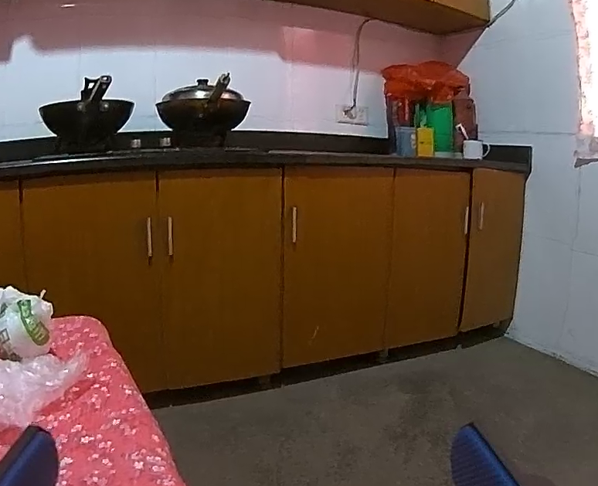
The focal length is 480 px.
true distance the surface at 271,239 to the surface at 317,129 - 2.7ft
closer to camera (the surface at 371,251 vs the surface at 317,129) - the surface at 371,251
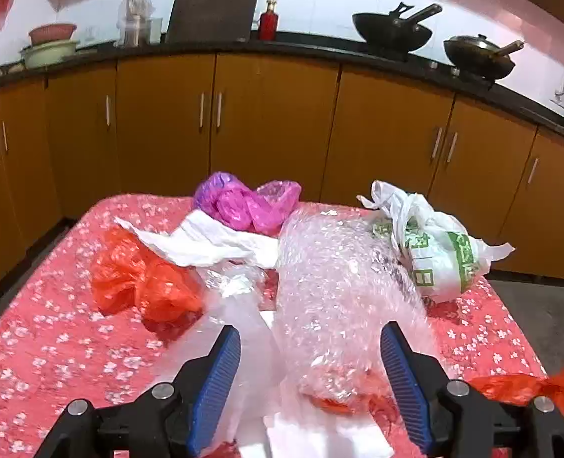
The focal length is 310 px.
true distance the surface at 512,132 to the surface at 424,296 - 3.2ft
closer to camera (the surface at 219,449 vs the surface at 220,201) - the surface at 219,449
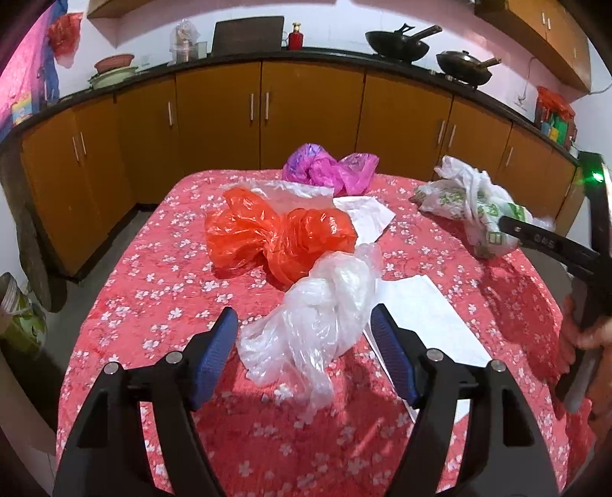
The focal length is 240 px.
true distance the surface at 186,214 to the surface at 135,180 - 3.6ft
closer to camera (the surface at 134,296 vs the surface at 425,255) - the surface at 134,296
